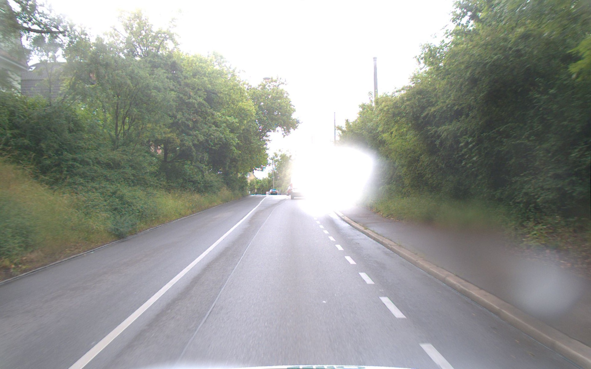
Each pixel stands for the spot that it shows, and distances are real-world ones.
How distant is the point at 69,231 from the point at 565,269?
11663 mm

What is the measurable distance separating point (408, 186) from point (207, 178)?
1900 centimetres

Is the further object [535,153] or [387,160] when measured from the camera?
[387,160]

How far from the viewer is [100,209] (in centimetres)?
1593

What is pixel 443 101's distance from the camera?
1229 cm

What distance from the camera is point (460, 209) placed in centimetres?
1459

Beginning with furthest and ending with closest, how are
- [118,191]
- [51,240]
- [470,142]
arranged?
[118,191] > [470,142] > [51,240]

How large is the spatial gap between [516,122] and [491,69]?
1143mm

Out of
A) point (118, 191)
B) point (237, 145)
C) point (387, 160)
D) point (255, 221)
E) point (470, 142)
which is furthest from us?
point (237, 145)

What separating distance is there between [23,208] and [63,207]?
2.74m

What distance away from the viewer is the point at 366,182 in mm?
32980

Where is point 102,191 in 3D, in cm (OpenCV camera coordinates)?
(-682, 32, 1714)

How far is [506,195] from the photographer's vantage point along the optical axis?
466 inches

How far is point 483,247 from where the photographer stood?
1041 centimetres

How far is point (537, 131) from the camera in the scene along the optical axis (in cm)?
970

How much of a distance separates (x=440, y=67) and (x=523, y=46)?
339cm

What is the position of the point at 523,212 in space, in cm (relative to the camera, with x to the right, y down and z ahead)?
(519, 70, 1155)

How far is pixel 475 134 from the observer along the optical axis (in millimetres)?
11507

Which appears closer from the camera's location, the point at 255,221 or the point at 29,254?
the point at 29,254

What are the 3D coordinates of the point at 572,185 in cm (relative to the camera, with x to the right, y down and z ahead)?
(481, 7, 878)

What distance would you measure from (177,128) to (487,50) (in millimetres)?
26541

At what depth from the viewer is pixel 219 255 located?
10.9m

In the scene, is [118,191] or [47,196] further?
[118,191]
